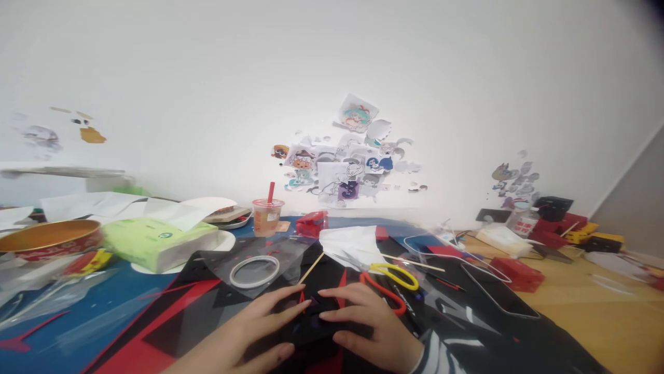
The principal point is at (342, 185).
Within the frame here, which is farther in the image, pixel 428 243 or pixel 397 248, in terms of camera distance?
pixel 428 243

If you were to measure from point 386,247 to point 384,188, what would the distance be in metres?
0.328

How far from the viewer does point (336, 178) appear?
2.128 feet

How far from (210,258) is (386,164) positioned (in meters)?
0.634

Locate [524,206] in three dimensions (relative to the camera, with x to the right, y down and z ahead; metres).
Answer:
(0.891, 0.134, 0.809)

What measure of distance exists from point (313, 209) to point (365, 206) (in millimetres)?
226

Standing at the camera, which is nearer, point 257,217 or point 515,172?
point 257,217

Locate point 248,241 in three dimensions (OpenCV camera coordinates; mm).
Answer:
(-250, 198, 443)

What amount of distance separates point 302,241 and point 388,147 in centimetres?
53.3

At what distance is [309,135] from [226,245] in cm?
50.3

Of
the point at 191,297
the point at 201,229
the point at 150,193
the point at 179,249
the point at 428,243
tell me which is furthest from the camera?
the point at 150,193

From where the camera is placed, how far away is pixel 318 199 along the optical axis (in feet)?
2.227

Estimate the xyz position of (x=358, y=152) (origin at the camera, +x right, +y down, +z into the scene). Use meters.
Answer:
(0.066, -0.171, 0.632)

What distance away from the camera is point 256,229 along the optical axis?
0.477 m

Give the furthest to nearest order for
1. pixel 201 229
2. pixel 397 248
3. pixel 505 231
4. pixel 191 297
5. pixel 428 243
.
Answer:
1. pixel 505 231
2. pixel 428 243
3. pixel 397 248
4. pixel 201 229
5. pixel 191 297

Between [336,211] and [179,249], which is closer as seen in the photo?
[179,249]

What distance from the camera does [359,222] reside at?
0.977 m

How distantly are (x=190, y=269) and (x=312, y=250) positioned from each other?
0.249 metres

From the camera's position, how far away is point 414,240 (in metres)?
0.576

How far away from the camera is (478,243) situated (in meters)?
0.761

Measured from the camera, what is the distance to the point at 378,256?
0.429 meters

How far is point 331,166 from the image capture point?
63.4 centimetres

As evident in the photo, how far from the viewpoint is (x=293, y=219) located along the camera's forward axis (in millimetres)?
622
